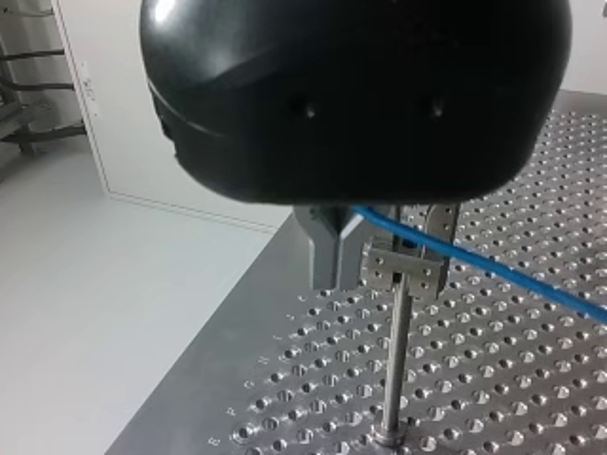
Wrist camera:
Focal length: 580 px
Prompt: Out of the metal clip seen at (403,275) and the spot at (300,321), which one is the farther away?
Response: The spot at (300,321).

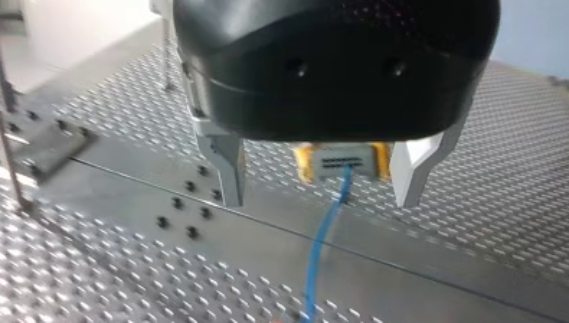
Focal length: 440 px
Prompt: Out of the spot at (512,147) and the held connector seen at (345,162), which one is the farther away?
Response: The spot at (512,147).

